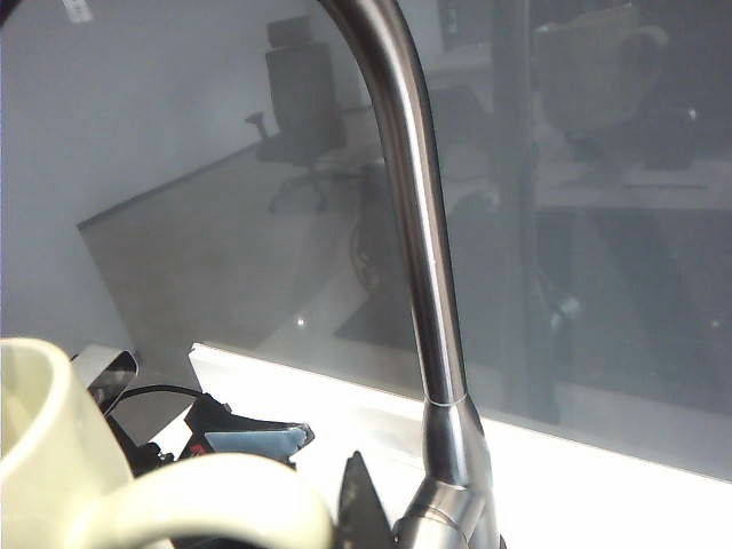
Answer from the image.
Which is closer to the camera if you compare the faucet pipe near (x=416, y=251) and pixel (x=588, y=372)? faucet pipe near (x=416, y=251)
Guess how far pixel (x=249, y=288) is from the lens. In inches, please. 18.3
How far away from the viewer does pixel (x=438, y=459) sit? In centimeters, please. 30.7
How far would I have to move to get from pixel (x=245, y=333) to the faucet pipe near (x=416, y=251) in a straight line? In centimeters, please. 29.7
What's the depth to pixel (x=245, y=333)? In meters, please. 0.501
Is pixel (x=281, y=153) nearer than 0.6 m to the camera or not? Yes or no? yes
